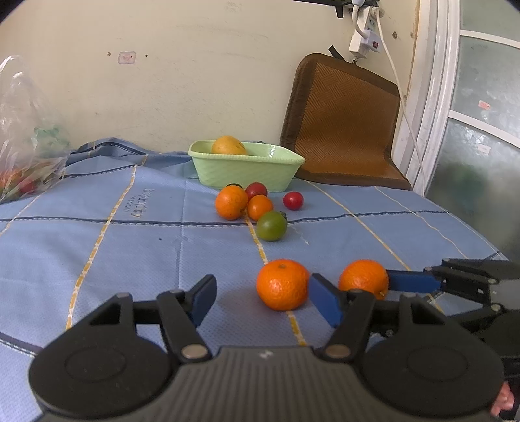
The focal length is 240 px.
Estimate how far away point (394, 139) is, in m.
0.670
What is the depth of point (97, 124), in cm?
36.6
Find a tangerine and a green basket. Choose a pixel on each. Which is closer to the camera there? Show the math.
Tangerine: at (282, 280), depth ≈ 16.0 cm
Green basket: at (273, 166), depth ≈ 33.4 cm
Compare the depths: 16.0 < 33.4
Answer: tangerine
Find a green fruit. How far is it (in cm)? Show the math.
Position in the image: (271, 226)
Edge pixels: (256, 224), (286, 227)
Span in the image = √((286 - 256)² + (227 - 224)²) = 30 px
True span ≈ 3.0 cm
Depth = focal length · true span / span in the image = 240 · 3.0 / 30 = 24.0 cm
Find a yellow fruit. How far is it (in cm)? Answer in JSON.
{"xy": [226, 144], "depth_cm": 40.9}
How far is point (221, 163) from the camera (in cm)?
31.8
